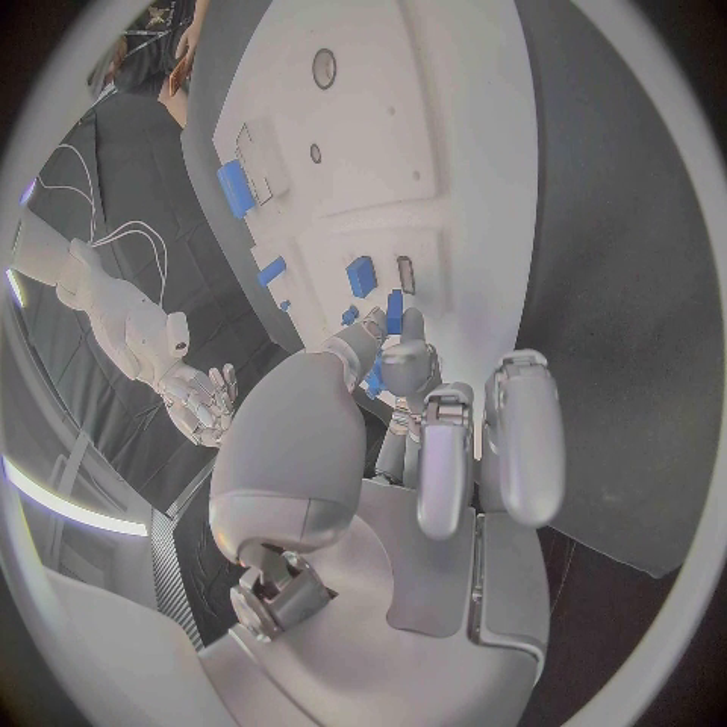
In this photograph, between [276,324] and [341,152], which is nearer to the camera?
[341,152]

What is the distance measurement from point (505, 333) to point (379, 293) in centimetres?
10.0

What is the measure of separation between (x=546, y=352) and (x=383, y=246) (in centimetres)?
12.4

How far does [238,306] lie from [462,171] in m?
1.263

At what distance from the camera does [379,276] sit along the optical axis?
0.156m

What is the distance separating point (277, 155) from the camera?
0.145 meters

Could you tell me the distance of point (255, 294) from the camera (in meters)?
0.527

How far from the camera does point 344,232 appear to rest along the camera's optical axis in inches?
6.21

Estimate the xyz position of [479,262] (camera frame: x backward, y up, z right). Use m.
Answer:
(-0.102, 0.047, 0.064)

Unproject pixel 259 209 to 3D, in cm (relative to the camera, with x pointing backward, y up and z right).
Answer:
(-23.2, 17.3, -15.0)

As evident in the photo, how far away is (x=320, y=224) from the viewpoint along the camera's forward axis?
0.567 ft

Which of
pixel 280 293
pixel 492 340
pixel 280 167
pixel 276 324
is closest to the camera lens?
pixel 492 340

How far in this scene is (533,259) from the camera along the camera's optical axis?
8.0 cm

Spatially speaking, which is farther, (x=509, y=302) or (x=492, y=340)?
(x=492, y=340)

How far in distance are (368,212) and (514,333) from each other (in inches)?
4.67

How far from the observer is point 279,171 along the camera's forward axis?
0.154 m

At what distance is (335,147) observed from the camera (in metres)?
0.107

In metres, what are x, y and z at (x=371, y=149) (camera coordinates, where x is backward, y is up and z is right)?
(-0.095, 0.100, 0.002)

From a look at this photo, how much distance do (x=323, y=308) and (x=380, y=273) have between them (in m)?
0.136

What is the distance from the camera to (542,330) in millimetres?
98

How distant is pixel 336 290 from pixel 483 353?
0.517 ft

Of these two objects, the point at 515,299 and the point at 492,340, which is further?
the point at 492,340

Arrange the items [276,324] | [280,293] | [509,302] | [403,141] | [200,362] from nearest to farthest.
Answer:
1. [403,141]
2. [509,302]
3. [280,293]
4. [276,324]
5. [200,362]
